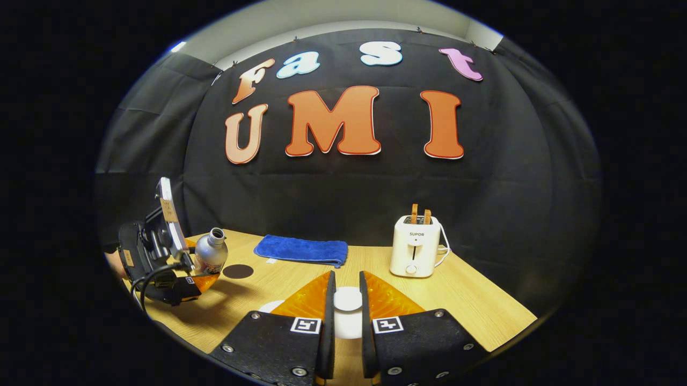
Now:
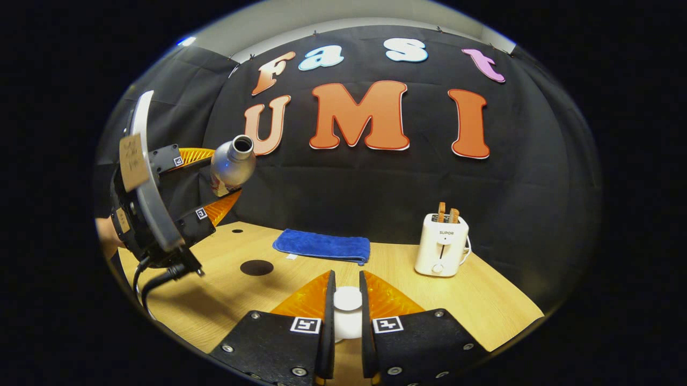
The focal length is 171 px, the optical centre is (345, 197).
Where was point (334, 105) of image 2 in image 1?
[308, 112]
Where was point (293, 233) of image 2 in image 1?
[273, 239]
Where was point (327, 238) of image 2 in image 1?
[305, 243]
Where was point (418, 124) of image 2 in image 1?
[390, 127]
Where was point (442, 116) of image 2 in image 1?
[414, 118]
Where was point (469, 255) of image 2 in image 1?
[448, 255]
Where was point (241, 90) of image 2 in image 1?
[223, 99]
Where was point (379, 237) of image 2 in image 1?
[356, 240]
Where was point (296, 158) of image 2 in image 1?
[273, 166]
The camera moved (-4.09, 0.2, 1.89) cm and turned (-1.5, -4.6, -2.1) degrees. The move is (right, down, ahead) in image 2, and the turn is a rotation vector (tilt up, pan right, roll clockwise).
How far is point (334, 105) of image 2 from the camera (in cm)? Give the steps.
In image 1: (308, 112)
Lens distortion: too large to triangulate
Depth ≈ 56.8 cm
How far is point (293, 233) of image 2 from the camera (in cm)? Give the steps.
In image 1: (273, 239)
Lens distortion: too large to triangulate
Depth ≈ 65.3 cm
